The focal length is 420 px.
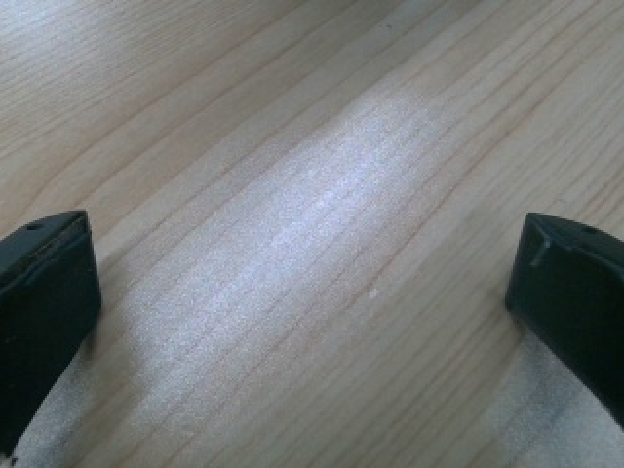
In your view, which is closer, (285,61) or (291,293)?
(291,293)

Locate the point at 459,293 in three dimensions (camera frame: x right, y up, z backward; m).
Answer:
(0.034, -0.014, -0.102)

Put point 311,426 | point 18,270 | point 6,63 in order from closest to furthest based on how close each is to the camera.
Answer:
point 18,270, point 311,426, point 6,63

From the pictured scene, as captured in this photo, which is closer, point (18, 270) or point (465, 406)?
point (18, 270)

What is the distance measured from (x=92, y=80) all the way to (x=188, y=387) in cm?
8.9

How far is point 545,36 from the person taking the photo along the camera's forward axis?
0.448 feet

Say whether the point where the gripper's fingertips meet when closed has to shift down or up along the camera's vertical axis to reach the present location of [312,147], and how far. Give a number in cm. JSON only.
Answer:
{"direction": "up", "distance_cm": 2.5}

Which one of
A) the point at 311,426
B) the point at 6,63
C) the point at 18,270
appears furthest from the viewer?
the point at 6,63

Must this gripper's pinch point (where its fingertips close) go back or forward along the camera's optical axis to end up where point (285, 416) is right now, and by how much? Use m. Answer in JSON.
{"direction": "back", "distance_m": 0.024}

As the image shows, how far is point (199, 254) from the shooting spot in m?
0.099

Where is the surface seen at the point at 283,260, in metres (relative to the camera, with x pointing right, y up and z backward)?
(-0.007, -0.006, -0.101)

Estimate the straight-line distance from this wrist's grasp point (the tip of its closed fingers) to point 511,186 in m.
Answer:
0.053

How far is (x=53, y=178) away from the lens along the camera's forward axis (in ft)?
0.338

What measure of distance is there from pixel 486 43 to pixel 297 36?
58 mm

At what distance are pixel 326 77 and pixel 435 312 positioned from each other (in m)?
0.072

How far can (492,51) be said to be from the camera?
13.3 centimetres

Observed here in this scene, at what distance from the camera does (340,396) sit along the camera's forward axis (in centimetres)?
9.0

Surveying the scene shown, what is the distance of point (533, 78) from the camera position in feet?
0.425

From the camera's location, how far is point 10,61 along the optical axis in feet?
0.380

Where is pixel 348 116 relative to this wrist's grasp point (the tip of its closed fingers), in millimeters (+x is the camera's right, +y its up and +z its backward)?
(9, 35, -6)

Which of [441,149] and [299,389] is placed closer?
[299,389]

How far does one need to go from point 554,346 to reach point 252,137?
0.271 feet

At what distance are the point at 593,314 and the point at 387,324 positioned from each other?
0.129ft

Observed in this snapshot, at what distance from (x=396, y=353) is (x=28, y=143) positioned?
10.7cm

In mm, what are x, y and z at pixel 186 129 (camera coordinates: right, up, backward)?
(-34, 28, -112)

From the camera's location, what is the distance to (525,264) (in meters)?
0.084

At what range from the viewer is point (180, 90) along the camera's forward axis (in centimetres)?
11.7
